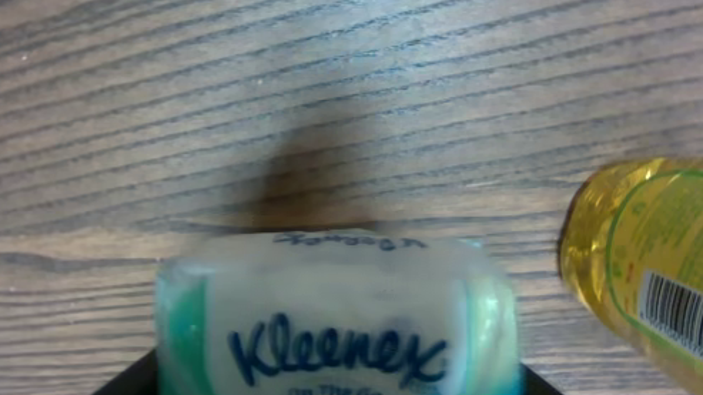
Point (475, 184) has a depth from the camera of 172 mm.
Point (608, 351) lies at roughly 186 mm from the camera.
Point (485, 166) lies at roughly 171 mm from the camera.
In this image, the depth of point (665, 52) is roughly 167 mm.
